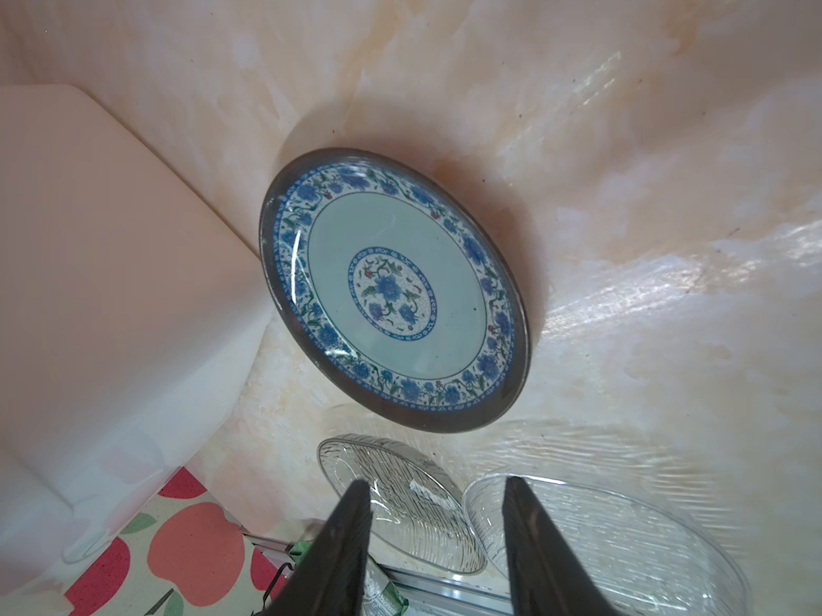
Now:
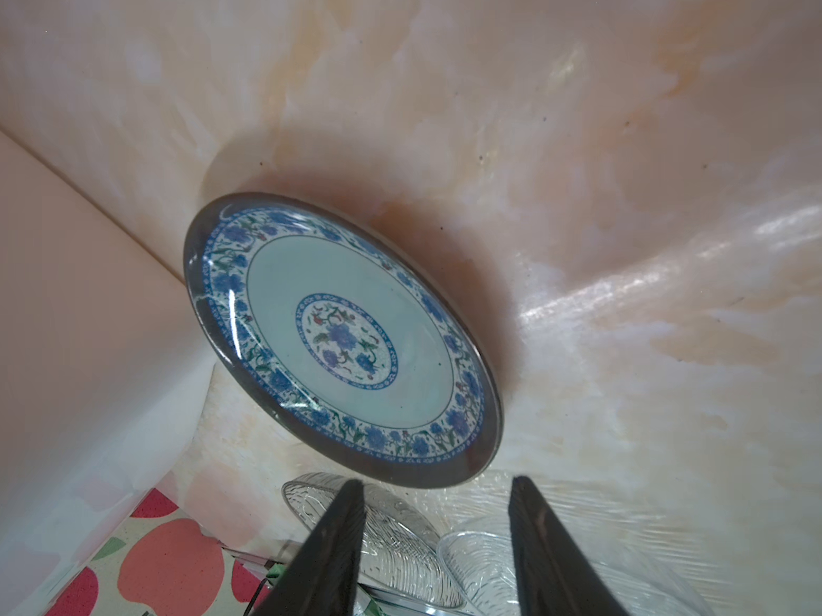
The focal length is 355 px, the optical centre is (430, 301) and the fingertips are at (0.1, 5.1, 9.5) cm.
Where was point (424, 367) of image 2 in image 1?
[460, 314]
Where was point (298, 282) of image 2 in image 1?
[354, 237]
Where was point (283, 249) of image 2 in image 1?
[345, 206]
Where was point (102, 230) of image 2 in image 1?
[186, 199]
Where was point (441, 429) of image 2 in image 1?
[472, 376]
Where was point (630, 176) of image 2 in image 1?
[643, 125]
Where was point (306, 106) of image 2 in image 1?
[378, 79]
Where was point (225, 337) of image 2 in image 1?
[284, 291]
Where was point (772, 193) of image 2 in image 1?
[760, 132]
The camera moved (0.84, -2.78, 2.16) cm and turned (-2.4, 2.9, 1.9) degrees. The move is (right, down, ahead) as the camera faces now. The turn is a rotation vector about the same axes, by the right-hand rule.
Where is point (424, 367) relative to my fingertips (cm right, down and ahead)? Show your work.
In image 1: (460, 314)
Lens distortion: small
Without the rotation = (460, 314) rotated by (2.4, -2.9, -1.9) degrees = (442, 298)
Shift in y = 298 - 367 = -69 px
Pixels from centre = 298 - 301 = -3 px
Depth = (focal length * move down - pixels from centre * move ahead) / shift = (355 * (-2.78) - (-3) * 2.16) / (-69) = (-986.9 - (-6.48)) / (-69) = -980.42 / (-69) = 14.2 cm
Right of the camera = (x - centre x) * depth / focal length = (424 - 430) * 14.2 / 355 = -0.2 cm
Down from the camera = (y - centre y) * depth / focal length = (367 - 301) * 14.2 / 355 = 2.6 cm
From the fingertips = (right, down, depth) - fingertips = (-0.2, 2.6, 14.2) - (0.1, 5.1, 9.5) = (-0.3, -2.5, 4.7) cm
Between the fingers? no
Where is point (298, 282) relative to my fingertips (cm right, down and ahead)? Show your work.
In image 1: (354, 237)
Lens distortion: small
Without the rotation = (354, 237) rotated by (2.4, -2.9, -1.9) degrees = (332, 224)
Shift in y = 224 - 282 = -58 px
Pixels from centre = 224 - 301 = -77 px
Depth = (focal length * move down - pixels from centre * move ahead) / shift = (355 * (-2.78) - (-77) * 2.16) / (-58) = (-986.9 - (-166.32)) / (-58) = -820.58 / (-58) = 14.1 cm
Right of the camera = (x - centre x) * depth / focal length = (298 - 430) * 14.1 / 355 = -5.2 cm
Down from the camera = (y - centre y) * depth / focal length = (282 - 301) * 14.1 / 355 = -0.8 cm
From the fingertips = (right, down, depth) - fingertips = (-5.2, -0.8, 14.1) - (0.1, 5.1, 9.5) = (-5.3, -5.9, 4.6) cm
Between the fingers? no
